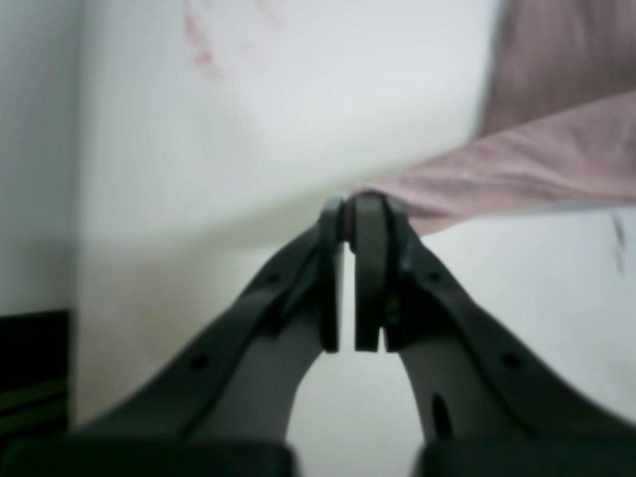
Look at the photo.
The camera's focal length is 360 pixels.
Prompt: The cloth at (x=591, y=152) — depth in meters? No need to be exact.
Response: It's 0.17 meters away.

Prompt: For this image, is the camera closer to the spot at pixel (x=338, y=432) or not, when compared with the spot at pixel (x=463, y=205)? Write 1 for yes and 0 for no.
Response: 0

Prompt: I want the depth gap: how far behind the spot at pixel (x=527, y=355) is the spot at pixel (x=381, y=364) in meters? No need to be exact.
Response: The gap is 0.16 meters.

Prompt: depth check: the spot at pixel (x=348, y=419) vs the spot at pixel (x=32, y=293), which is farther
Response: It's the spot at pixel (x=32, y=293).

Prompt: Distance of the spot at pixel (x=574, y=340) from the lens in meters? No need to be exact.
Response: It's 0.17 meters away.

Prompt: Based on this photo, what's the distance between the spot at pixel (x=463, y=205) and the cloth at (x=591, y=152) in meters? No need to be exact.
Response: I'd say 0.07 meters.

